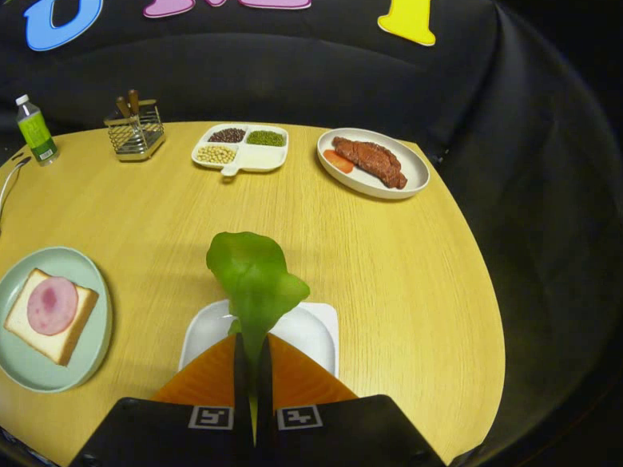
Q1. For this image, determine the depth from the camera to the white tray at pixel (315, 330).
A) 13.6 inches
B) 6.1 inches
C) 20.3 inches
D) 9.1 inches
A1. D) 9.1 inches

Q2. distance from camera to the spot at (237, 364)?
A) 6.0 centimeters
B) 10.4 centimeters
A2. B) 10.4 centimeters

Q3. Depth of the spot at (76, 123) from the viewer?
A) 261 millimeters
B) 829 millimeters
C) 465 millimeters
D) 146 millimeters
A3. C) 465 millimeters

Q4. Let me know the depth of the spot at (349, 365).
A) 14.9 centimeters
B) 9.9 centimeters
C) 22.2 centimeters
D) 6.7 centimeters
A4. C) 22.2 centimeters

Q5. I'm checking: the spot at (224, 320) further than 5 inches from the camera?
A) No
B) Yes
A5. B) Yes

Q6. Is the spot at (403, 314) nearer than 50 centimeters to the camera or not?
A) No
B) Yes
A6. B) Yes

